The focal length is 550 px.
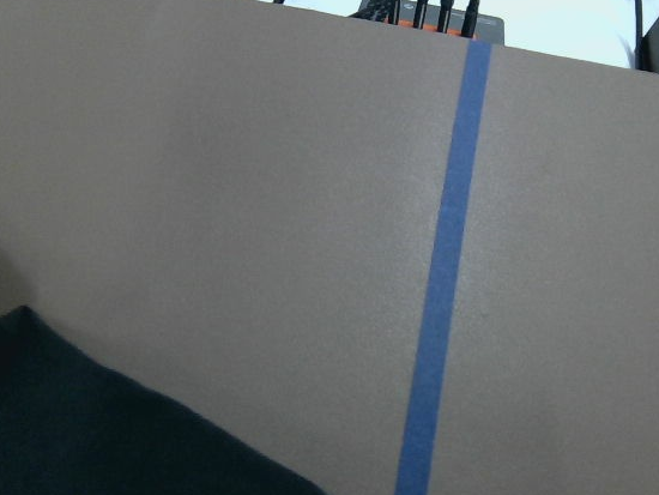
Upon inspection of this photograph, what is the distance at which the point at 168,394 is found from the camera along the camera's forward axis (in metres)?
0.181

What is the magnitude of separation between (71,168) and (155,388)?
93 millimetres

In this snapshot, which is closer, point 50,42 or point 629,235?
point 629,235

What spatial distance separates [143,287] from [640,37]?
14.01 inches

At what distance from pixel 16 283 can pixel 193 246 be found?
0.203ft

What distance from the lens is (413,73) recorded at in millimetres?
236

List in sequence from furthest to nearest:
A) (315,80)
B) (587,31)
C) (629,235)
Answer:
(587,31) > (315,80) > (629,235)

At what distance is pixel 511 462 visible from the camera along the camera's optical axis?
17.5 centimetres

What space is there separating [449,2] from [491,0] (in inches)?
3.66

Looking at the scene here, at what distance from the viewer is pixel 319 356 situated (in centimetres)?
18.7

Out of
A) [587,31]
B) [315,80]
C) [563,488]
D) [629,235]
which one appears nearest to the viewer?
[563,488]

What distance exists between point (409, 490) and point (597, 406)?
0.228 ft

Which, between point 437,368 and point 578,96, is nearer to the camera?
point 437,368

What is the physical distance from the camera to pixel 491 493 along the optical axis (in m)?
0.171

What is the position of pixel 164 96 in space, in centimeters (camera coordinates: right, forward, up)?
(-6.7, 22.8, 6.1)

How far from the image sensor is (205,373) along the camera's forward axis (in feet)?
0.605

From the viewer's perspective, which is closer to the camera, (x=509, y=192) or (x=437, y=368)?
(x=437, y=368)

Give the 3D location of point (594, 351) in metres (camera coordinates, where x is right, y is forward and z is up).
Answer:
(0.092, 0.190, -0.036)

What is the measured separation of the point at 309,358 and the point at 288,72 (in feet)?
0.397

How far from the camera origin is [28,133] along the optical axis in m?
0.219

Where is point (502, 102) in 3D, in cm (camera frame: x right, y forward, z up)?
(7.2, 23.1, 6.0)

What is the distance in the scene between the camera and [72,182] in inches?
8.31

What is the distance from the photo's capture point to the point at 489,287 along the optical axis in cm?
19.9
